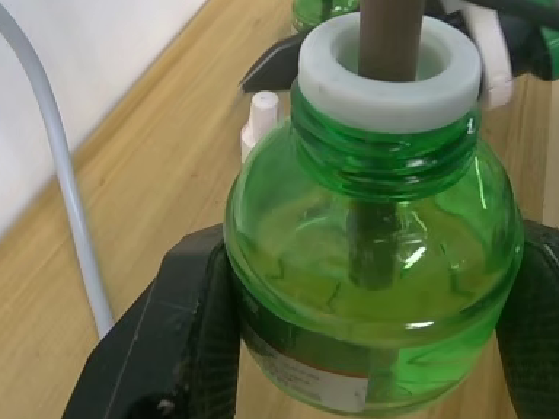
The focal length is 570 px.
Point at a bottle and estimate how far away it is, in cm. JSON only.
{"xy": [374, 226], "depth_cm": 7.0}
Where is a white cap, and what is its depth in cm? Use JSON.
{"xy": [265, 102], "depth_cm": 26.9}
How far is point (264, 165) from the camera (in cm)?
7.7
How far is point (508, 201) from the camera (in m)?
0.08
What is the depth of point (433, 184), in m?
0.07
